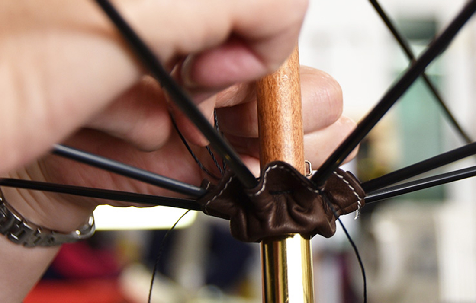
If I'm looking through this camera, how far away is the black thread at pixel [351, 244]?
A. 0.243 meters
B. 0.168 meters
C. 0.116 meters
A.
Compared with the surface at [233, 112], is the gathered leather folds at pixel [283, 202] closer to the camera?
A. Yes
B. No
A.
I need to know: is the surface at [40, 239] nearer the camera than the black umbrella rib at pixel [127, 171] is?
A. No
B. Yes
A.
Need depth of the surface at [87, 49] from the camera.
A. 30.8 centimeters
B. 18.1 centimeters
B.
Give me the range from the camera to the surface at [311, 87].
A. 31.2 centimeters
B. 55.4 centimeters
A.
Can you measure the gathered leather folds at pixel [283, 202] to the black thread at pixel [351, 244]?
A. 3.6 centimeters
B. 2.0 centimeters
A.
